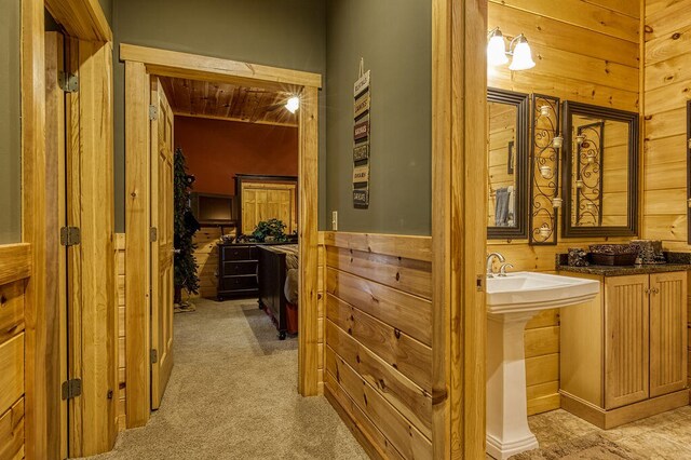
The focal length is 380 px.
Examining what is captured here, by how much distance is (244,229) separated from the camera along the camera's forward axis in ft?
21.8

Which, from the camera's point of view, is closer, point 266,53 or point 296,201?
point 266,53

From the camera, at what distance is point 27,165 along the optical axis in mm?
1041

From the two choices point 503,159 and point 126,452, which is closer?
point 126,452

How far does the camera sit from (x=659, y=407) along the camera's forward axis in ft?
8.05

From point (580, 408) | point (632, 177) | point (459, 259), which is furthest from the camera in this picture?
point (632, 177)

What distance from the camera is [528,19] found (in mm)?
2475

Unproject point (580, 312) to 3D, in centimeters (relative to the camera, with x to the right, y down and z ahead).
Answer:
(147, 52, 240)

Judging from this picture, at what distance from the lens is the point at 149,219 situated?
2.32m

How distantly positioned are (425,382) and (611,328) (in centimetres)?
148

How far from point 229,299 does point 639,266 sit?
514 cm

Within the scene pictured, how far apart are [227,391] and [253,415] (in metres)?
0.44

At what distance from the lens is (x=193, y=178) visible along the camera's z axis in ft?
18.8

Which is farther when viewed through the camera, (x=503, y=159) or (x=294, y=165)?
(x=294, y=165)

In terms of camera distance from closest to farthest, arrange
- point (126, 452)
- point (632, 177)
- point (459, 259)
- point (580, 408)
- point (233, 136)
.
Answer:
point (459, 259) → point (126, 452) → point (580, 408) → point (632, 177) → point (233, 136)

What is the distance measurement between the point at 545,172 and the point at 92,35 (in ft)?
8.95

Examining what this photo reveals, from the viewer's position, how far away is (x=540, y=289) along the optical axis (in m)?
1.74

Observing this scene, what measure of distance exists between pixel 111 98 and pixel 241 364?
2251mm

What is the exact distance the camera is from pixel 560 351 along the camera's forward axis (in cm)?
254

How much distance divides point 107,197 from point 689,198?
3654 mm

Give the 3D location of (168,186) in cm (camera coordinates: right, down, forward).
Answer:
(-135, -33, 293)

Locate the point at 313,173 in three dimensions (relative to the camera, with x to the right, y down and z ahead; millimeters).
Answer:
(-216, -384, 2609)

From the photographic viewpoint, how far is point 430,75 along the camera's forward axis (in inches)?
58.5
